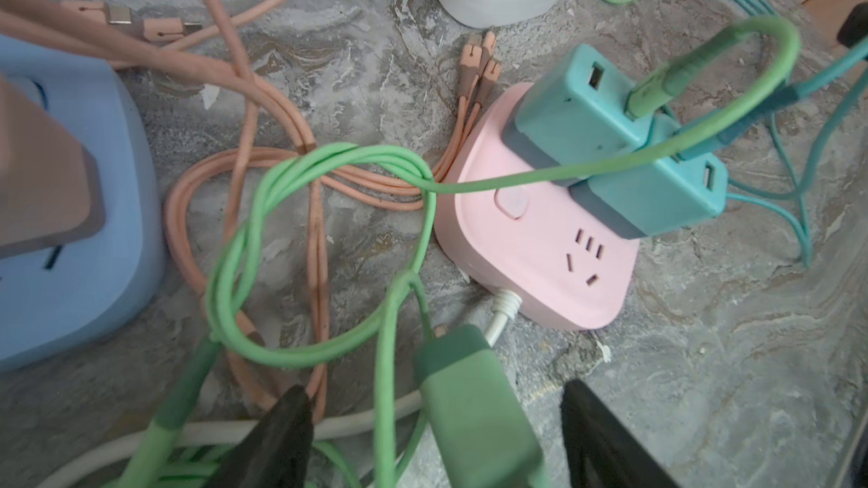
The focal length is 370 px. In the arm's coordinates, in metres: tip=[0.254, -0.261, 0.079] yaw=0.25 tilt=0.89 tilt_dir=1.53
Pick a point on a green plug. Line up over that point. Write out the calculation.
Green plug: at (477, 417)
Going straight down, the gripper lands at: (378, 383)
Error right in the image ≈ 0.017 m
Error up in the image ≈ -0.005 m
Image right, in the arm's axes = (cos(yaw), sin(yaw)) = (cos(0.25), sin(0.25)) = (0.969, 0.247)
Image up, in the arm's axes = (-sin(yaw), cos(yaw)) = (-0.247, 0.969)
Move = error right * image right + error up * image up = 0.017 * (0.969, 0.247) + (-0.005) * (-0.247, 0.969) = (0.018, -0.001) m
New position = tip + move = (0.254, -0.261) + (0.018, -0.001) = (0.272, -0.262) m
Distance to move = sqrt(0.018^2 + (-0.001)^2) = 0.018 m
Lined up already (within 0.02 m)? 0.018 < 0.02, so yes
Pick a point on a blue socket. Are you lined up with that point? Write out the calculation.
Blue socket: at (85, 283)
Going straight down, the gripper lands at: (378, 383)
Error right in the image ≈ -0.093 m
Error up in the image ≈ 0.029 m
Image right, in the arm's axes = (cos(yaw), sin(yaw)) = (cos(0.25), sin(0.25)) = (0.969, 0.247)
Image up, in the arm's axes = (-sin(yaw), cos(yaw)) = (-0.247, 0.969)
Move = error right * image right + error up * image up = -0.093 * (0.969, 0.247) + 0.029 * (-0.247, 0.969) = (-0.097, 0.005) m
New position = tip + move = (0.254, -0.261) + (-0.097, 0.005) = (0.157, -0.256) m
Distance to move = sqrt((-0.097)^2 + 0.005^2) = 0.097 m
Lined up (within 0.02 m)? 0.097 >= 0.02, so no
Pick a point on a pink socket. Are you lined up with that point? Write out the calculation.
Pink socket: at (547, 264)
Going straight down, the gripper lands at: (378, 383)
Error right in the image ≈ 0.066 m
Error up in the image ≈ 0.044 m
Image right, in the arm's axes = (cos(yaw), sin(yaw)) = (cos(0.25), sin(0.25)) = (0.969, 0.247)
Image up, in the arm's axes = (-sin(yaw), cos(yaw)) = (-0.247, 0.969)
Move = error right * image right + error up * image up = 0.066 * (0.969, 0.247) + 0.044 * (-0.247, 0.969) = (0.053, 0.059) m
New position = tip + move = (0.254, -0.261) + (0.053, 0.059) = (0.307, -0.202) m
Distance to move = sqrt(0.053^2 + 0.059^2) = 0.079 m
Lined up (within 0.02 m)? 0.079 >= 0.02, so no
